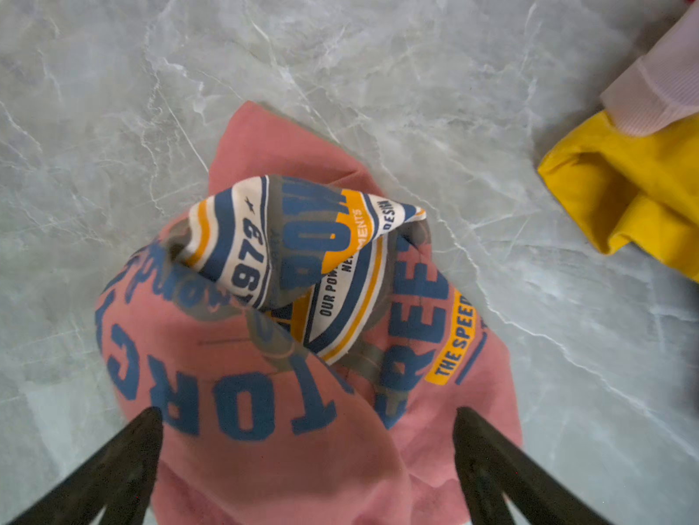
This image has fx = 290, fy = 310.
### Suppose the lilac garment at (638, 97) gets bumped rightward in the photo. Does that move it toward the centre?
No.

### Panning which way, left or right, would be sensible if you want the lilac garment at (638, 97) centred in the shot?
Right.

